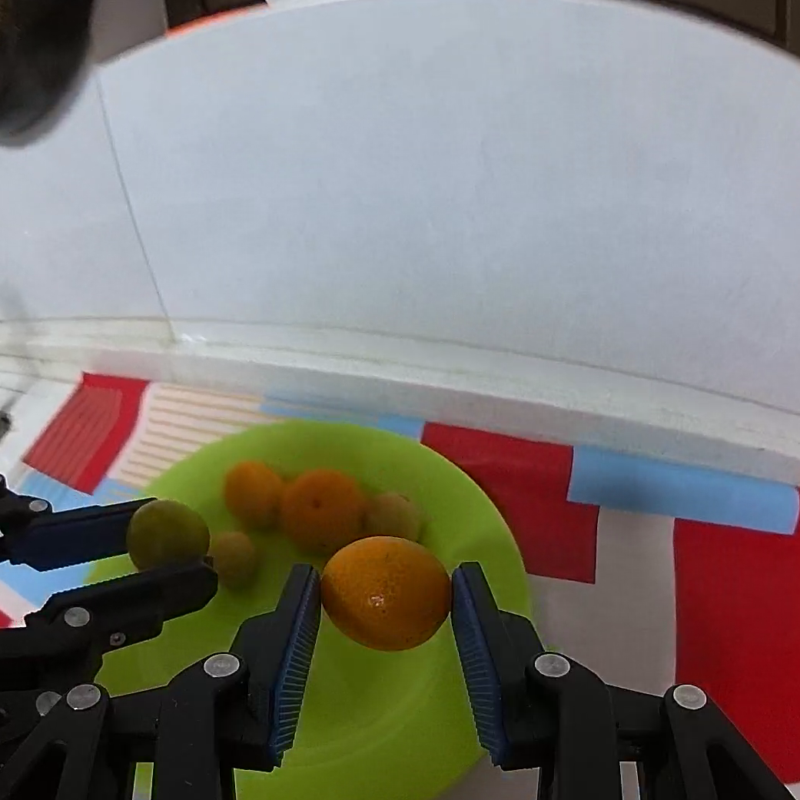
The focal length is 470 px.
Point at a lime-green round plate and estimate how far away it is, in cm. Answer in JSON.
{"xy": [384, 729], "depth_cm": 16.8}
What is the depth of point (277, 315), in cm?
27.0
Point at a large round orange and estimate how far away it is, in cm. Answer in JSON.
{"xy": [252, 483], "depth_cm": 23.1}
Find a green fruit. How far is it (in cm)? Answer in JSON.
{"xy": [167, 532], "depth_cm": 13.8}
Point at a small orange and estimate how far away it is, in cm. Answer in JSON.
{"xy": [384, 587], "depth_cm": 10.8}
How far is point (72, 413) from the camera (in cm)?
31.1
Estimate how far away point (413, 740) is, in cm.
16.0
